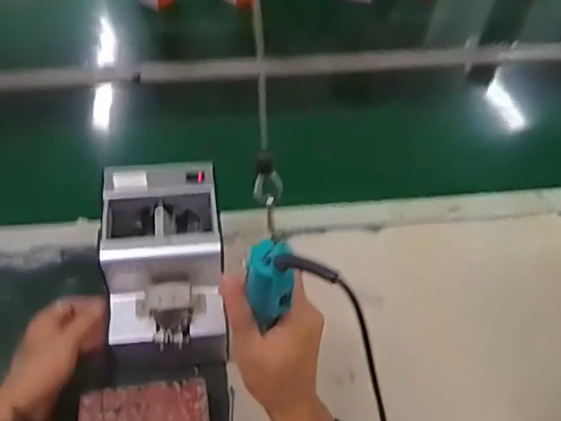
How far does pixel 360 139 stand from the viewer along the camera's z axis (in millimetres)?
1571

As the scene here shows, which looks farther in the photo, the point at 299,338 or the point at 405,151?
the point at 405,151

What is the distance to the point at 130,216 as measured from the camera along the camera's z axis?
0.619 meters

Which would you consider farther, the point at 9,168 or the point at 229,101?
the point at 229,101

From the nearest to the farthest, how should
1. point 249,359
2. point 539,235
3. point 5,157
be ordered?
point 249,359 < point 539,235 < point 5,157

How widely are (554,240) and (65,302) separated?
617 millimetres

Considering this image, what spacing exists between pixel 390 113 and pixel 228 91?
1.440ft

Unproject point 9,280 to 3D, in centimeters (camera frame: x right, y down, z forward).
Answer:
(-33.1, 8.5, 66.8)

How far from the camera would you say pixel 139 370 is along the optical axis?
634mm

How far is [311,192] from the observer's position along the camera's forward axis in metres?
1.629

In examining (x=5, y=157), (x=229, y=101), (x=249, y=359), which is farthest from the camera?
(x=229, y=101)

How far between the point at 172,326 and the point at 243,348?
0.412 ft

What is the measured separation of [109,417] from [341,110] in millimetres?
1158

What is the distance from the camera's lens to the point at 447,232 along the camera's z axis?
2.486ft

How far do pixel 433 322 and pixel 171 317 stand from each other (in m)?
0.329

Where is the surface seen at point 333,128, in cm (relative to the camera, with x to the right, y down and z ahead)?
(14.5, -22.6, 156.7)

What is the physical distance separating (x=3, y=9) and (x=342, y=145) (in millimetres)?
901

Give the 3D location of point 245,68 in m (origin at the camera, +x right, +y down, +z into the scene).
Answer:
(-0.060, -0.243, 0.963)

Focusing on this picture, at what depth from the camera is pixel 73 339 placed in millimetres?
559

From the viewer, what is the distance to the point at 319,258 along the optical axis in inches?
28.55

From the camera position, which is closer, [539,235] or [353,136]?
[539,235]

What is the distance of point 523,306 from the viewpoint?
0.707m

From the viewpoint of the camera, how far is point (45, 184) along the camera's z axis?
1298 mm
